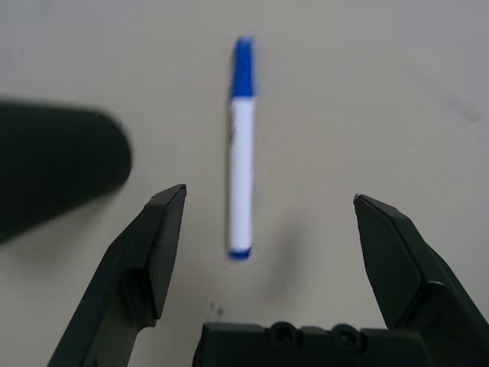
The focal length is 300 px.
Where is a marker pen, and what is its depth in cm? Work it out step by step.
Location: (242, 149)
Edge pixels: (227, 148), (254, 148)
Apparent size = 254 − 227 = 27 px
Real size ≈ 1.8 cm
Depth = focal length × real size / apparent size = 300 × 1.8 / 27 = 20.0 cm
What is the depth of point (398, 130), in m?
0.170
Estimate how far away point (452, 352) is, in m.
0.072
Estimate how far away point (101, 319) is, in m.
0.063
